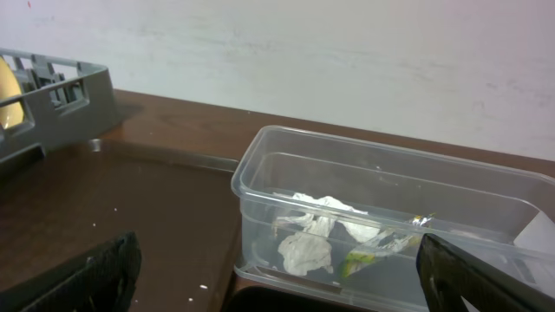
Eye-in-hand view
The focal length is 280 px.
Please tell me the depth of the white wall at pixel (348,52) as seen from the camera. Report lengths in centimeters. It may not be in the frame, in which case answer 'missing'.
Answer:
53.8
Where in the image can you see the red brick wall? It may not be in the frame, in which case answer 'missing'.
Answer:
missing
